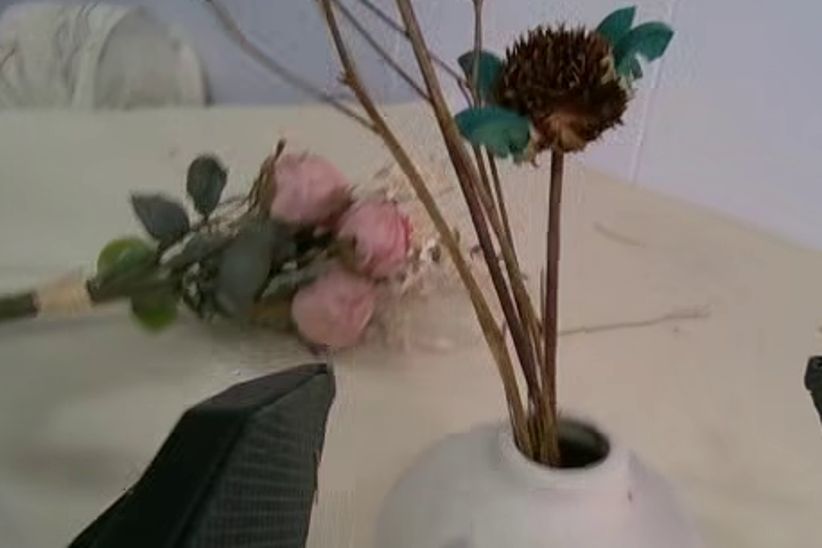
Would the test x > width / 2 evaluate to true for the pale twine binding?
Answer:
no
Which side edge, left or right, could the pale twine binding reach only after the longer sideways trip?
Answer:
right
